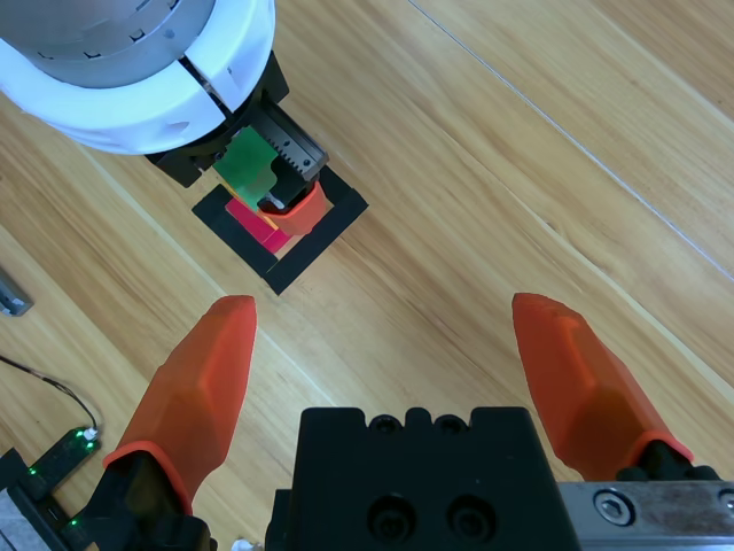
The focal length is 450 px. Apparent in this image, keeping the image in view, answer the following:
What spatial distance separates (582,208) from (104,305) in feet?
1.28

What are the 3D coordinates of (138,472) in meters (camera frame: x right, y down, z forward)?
(-0.040, 0.033, 0.078)

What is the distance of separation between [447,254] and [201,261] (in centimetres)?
19.7

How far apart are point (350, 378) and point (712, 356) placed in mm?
280

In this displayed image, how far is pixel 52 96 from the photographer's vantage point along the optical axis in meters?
0.13

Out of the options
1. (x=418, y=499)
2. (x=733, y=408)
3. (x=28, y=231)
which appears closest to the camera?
(x=418, y=499)

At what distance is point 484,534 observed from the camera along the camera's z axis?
6.5 centimetres

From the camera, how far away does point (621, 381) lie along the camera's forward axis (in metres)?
0.10

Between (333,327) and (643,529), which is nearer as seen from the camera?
(643,529)

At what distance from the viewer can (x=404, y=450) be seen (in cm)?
7.4

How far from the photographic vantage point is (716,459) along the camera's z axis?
0.33 meters

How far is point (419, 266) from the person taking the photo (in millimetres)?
356

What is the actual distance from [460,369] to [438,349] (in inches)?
0.88

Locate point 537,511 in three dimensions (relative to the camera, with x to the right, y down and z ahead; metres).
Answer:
(0.025, 0.033, 0.065)

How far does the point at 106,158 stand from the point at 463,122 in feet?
0.98

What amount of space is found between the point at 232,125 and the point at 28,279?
0.29m

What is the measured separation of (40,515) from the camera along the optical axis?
324 mm

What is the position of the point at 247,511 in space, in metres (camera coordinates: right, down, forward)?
(-0.090, 0.170, 0.337)

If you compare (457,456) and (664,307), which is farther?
(664,307)

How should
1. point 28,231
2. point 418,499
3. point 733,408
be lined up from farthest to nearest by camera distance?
point 28,231 → point 733,408 → point 418,499

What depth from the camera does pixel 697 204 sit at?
35.6 cm

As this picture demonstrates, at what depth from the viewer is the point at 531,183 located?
36.1 centimetres
